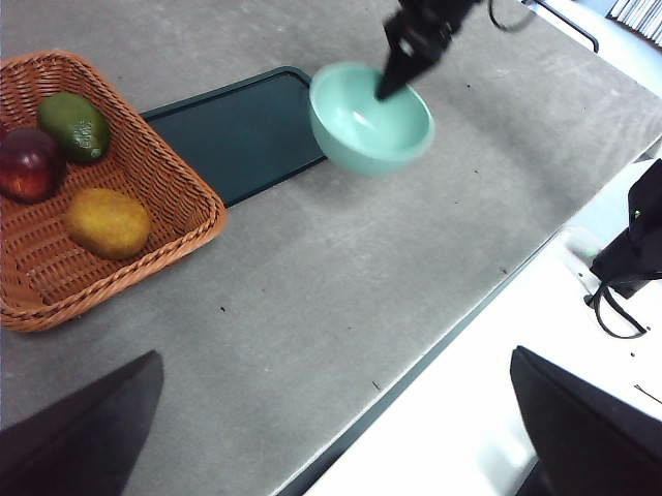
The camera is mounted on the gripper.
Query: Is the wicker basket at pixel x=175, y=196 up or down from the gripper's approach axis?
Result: down
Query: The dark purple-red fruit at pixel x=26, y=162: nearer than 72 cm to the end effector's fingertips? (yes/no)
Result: Yes.
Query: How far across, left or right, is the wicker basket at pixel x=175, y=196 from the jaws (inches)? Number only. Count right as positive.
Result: -6.2
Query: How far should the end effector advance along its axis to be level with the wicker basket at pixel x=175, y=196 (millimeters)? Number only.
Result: 336
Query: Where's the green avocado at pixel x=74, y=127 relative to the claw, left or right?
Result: left
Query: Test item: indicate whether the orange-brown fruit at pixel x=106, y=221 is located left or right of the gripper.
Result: left
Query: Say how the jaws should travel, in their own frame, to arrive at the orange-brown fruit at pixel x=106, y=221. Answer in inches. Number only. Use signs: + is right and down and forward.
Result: -7.8, 1.9, 11.0
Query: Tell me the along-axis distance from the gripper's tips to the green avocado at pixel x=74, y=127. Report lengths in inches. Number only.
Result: 14.0
